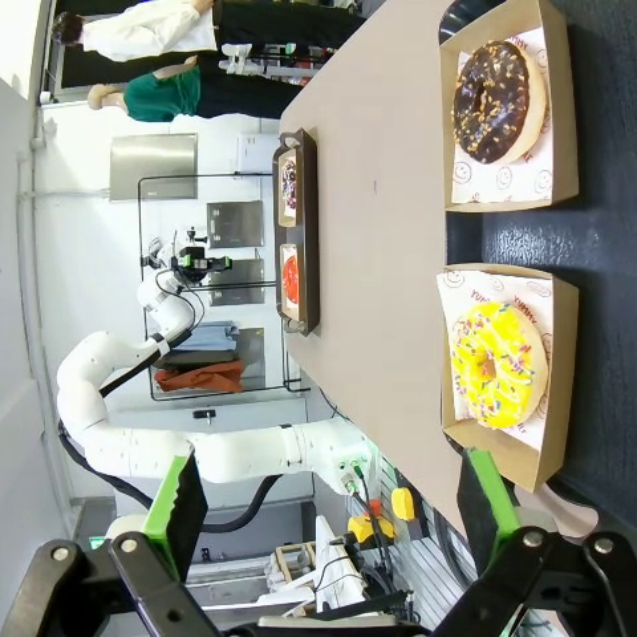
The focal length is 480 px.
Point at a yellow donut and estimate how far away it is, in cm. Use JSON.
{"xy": [499, 364], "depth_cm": 31.5}
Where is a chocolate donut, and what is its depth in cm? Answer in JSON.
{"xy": [499, 96], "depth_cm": 28.3}
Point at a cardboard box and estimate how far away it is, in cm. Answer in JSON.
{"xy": [511, 19], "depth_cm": 26.7}
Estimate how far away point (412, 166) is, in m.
0.493
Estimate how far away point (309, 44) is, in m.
2.151
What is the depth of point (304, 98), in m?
0.889
